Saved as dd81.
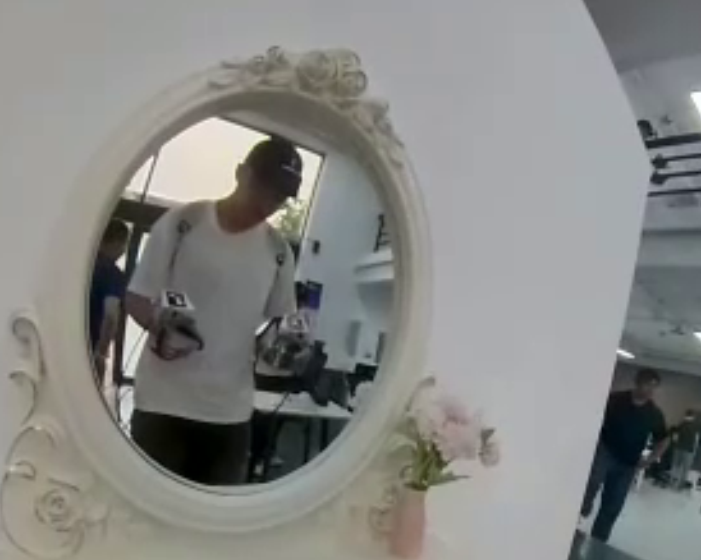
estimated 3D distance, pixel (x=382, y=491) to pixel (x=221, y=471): 26.0 cm
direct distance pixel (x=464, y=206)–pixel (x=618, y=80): 82.1 cm
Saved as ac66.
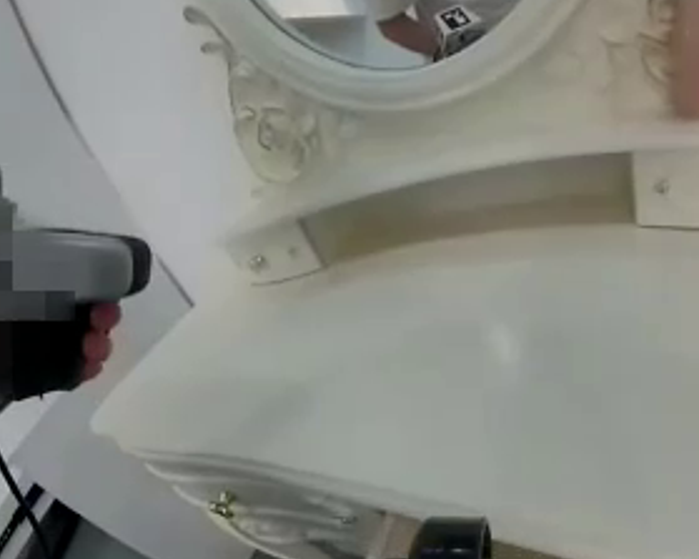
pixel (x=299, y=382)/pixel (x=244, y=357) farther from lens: pixel (x=244, y=357)
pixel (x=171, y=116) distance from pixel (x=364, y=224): 41.1 cm
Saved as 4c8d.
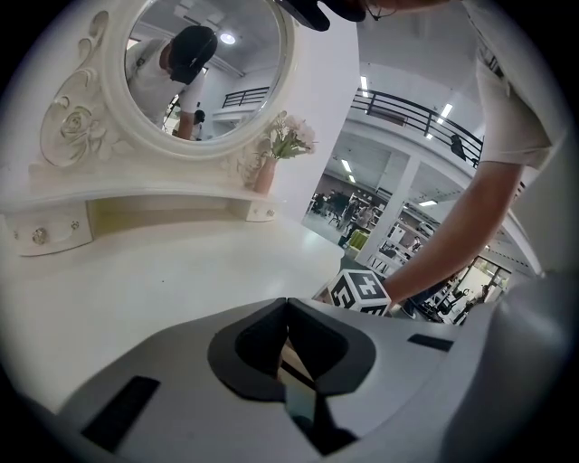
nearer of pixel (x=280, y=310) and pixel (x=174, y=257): pixel (x=280, y=310)
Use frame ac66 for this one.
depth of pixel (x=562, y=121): 36.8 cm
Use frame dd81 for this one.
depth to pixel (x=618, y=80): 102.9 cm
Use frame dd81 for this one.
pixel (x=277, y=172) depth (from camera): 60.9 cm
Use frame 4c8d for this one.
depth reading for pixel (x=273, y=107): 36.0 cm
